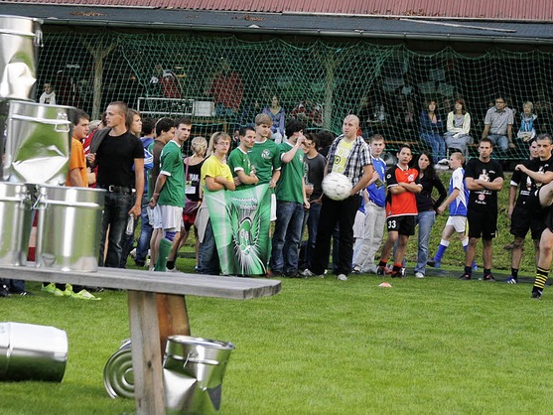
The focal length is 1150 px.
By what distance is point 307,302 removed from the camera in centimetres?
1194

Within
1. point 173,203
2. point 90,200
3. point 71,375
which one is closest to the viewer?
point 90,200

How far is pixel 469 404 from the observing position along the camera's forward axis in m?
7.08

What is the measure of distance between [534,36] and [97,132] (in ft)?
46.8

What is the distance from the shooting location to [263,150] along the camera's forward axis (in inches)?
561

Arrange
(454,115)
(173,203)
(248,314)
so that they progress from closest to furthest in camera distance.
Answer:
(248,314) < (173,203) < (454,115)

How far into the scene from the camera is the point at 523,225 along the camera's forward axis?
15.3 meters

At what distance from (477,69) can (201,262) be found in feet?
44.3

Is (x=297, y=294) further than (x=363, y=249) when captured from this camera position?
No

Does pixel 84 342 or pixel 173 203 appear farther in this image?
pixel 173 203

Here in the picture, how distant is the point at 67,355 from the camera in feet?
23.5

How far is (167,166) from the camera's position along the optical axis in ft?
42.1

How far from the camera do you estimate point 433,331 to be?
33.9ft

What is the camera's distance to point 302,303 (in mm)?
11834

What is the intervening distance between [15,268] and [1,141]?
0.90 meters

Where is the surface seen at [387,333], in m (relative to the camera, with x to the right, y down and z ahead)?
(0.98, 1.10, 10.06)

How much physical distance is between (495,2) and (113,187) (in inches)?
723

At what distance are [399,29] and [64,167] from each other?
1924cm

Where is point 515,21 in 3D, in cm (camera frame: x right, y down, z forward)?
(568, -442, 2721)

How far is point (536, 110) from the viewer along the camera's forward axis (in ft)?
79.4

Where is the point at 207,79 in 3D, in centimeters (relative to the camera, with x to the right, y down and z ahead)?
(-148, -276, 2487)

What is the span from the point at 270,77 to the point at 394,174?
9542 millimetres

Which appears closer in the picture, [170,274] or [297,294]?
[170,274]
